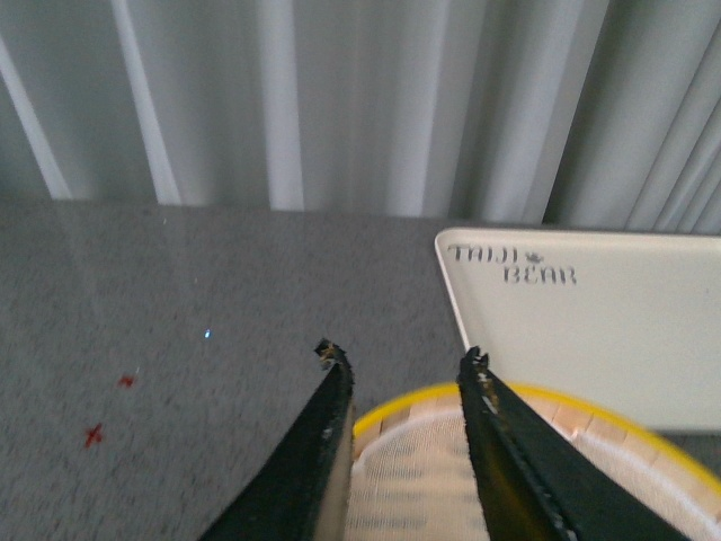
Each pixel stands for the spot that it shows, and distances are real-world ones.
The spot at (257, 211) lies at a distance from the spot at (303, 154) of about 10 cm.
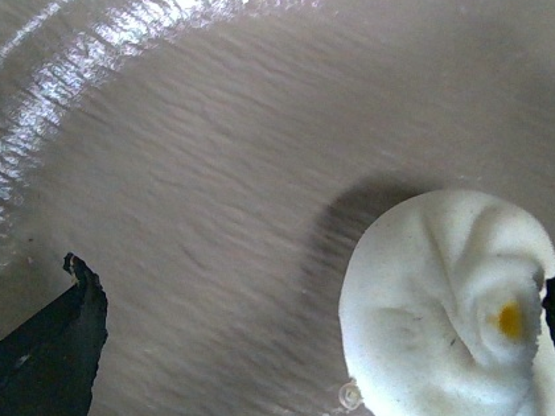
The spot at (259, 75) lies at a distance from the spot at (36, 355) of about 8 cm.
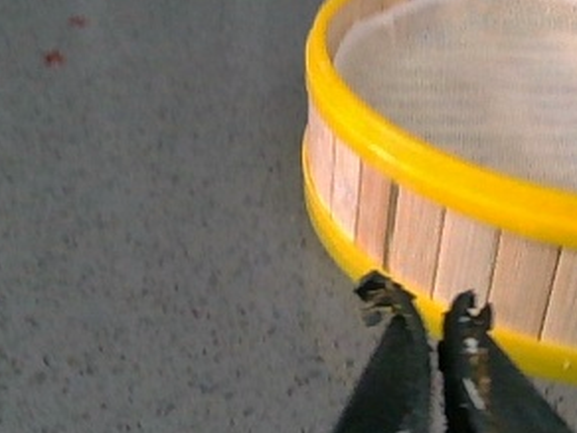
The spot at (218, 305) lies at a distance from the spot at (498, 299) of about 9 cm.
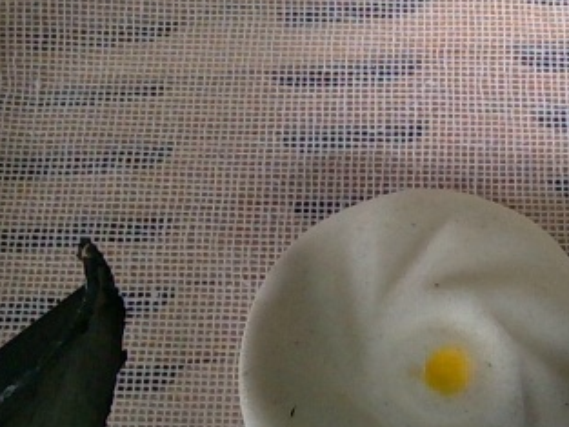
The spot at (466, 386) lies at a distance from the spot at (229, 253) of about 5 cm.
